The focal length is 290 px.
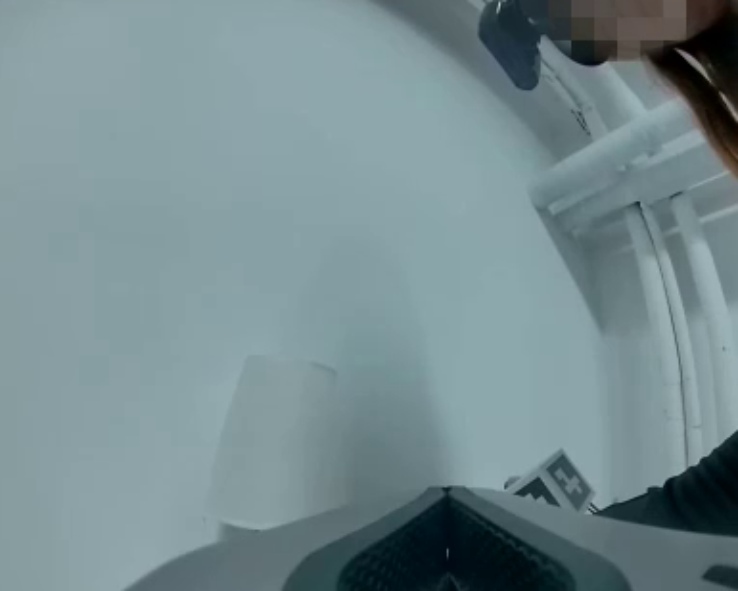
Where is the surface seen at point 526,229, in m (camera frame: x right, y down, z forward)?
(0.552, -0.261, 0.952)

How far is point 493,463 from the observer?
553mm

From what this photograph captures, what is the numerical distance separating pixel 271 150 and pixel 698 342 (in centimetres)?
131.5

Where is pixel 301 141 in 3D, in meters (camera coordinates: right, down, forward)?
(-0.154, -0.336, 0.630)

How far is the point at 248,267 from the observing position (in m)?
0.49

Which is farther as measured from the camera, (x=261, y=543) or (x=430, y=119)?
(x=430, y=119)

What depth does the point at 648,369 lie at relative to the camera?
779 mm

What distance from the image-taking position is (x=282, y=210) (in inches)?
21.92

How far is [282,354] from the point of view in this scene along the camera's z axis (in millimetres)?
467

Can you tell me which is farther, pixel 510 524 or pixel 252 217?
pixel 252 217

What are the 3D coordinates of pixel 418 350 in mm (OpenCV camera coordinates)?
(99, 111, 578)

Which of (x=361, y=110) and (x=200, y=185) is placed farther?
(x=361, y=110)

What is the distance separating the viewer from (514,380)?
67.2cm

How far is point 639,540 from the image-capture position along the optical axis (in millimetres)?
36

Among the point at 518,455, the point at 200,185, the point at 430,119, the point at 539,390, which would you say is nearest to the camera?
the point at 200,185

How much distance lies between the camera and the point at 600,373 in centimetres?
92.8

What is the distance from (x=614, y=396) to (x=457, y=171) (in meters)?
1.08

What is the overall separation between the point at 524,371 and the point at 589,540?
0.77m

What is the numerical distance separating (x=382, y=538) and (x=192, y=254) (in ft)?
1.66

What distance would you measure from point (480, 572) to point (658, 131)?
1.22 metres

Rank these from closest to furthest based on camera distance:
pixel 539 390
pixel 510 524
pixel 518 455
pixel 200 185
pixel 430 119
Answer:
pixel 510 524
pixel 200 185
pixel 518 455
pixel 539 390
pixel 430 119

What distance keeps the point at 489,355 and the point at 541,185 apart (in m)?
0.81

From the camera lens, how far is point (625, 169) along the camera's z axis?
0.83 metres
